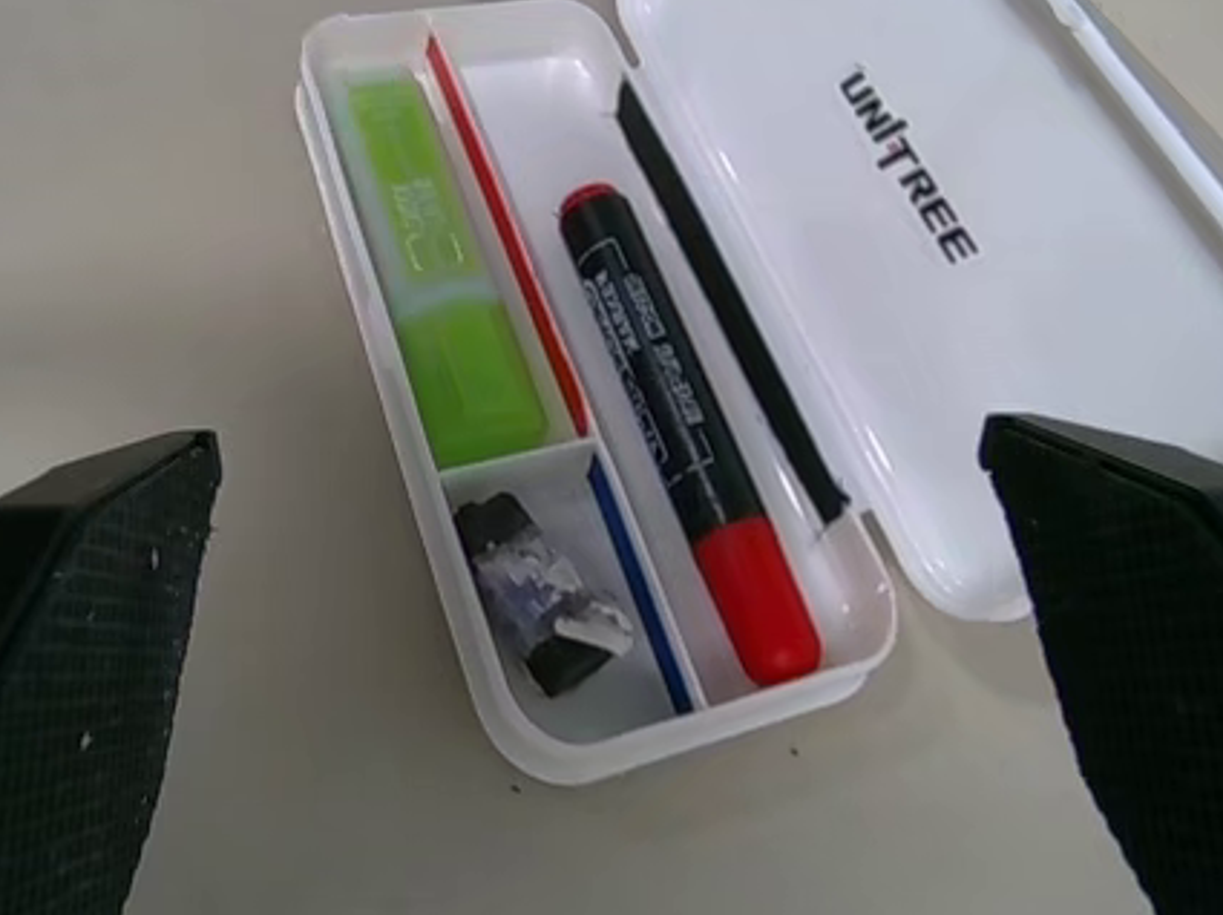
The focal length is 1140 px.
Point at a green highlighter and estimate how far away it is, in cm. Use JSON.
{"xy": [464, 363], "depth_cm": 24.7}
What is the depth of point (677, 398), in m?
0.25
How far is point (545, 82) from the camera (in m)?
0.31
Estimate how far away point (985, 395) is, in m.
0.23
